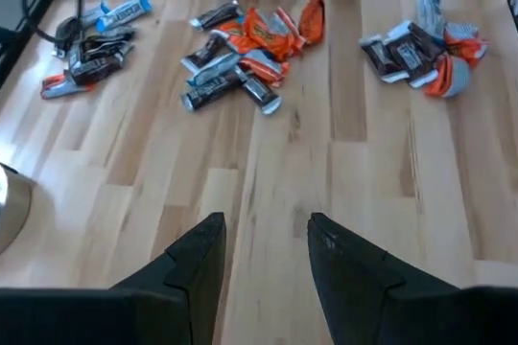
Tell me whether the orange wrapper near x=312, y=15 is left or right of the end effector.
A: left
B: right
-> B
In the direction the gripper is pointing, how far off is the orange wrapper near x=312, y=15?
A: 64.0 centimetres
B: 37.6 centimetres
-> B
